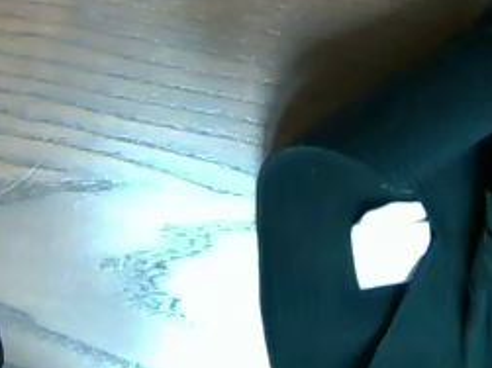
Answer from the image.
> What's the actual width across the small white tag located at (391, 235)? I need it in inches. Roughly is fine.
1 inch
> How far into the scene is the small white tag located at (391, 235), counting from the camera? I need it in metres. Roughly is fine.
0.23 metres
